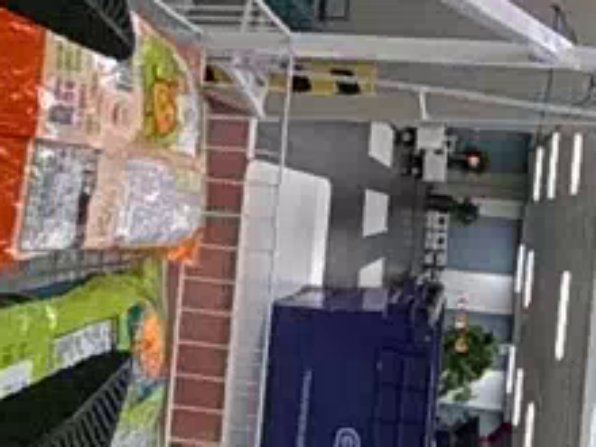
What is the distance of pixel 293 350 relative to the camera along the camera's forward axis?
44.92 inches

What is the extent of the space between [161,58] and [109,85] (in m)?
0.060

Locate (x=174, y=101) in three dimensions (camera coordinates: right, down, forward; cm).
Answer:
(-7.5, -7.6, 37.3)

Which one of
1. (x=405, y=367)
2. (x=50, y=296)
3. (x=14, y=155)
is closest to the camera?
(x=14, y=155)

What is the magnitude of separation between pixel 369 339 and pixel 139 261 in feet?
2.359

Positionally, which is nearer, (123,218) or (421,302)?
(123,218)

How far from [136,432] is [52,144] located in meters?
0.224

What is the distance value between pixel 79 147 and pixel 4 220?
50mm

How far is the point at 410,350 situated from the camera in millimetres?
1038

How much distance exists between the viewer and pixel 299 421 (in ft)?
3.766

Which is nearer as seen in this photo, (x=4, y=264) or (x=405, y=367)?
(x=4, y=264)

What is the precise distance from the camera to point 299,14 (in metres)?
1.950

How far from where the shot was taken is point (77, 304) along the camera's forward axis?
0.349 metres

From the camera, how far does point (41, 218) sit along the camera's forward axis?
0.965 ft

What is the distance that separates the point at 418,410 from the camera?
1060 millimetres

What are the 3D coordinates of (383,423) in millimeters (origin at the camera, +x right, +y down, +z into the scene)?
(161, 372, 1090)

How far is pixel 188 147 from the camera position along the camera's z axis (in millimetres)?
403

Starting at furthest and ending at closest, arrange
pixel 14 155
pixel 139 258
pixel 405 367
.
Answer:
1. pixel 405 367
2. pixel 139 258
3. pixel 14 155

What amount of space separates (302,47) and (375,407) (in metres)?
0.796

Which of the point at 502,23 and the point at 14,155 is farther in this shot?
the point at 502,23

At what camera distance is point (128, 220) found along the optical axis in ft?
1.163

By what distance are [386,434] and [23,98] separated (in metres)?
0.974

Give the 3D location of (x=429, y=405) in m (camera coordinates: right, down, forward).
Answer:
(0.241, 0.330, 1.056)
